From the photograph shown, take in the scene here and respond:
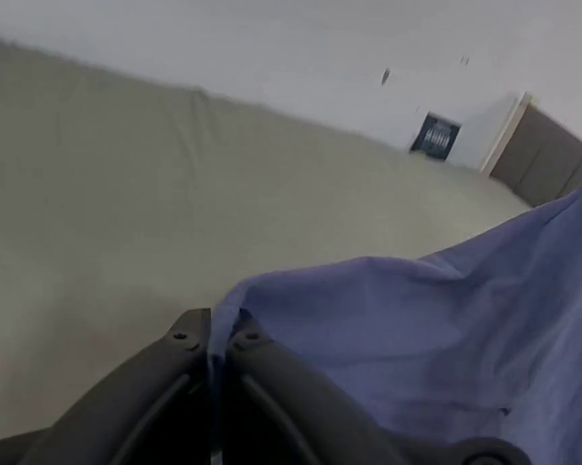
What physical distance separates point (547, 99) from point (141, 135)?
157.9 centimetres

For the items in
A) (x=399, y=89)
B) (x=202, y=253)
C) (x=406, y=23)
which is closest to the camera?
(x=202, y=253)

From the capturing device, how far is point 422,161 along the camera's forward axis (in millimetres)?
1158

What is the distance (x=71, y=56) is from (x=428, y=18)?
1.066 metres

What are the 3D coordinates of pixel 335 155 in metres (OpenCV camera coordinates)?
(0.112, -0.185, 0.920)

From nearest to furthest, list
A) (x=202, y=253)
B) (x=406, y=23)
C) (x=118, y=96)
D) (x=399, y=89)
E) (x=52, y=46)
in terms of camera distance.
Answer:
(x=202, y=253) < (x=118, y=96) < (x=52, y=46) < (x=406, y=23) < (x=399, y=89)

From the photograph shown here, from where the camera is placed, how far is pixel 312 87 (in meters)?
1.069

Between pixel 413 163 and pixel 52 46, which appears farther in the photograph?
pixel 413 163

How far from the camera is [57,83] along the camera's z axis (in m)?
0.637

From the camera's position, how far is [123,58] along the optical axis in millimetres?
876

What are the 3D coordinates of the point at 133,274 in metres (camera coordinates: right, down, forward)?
(-0.174, 0.052, 0.408)

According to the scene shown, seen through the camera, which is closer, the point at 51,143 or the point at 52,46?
the point at 51,143

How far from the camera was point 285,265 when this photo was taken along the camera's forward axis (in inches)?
21.07

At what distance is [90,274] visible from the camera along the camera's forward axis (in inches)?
14.83

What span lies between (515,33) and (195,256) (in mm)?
1338

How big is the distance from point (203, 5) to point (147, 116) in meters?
0.388

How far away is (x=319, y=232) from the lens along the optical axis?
630 millimetres

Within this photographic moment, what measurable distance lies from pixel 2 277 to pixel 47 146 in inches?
10.35

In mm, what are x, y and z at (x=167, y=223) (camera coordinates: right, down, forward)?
(-164, -9, 494)

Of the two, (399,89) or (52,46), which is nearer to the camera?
(52,46)

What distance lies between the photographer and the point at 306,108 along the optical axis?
1111 millimetres

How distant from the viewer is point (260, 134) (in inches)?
33.17

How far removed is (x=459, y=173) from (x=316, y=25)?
676 millimetres
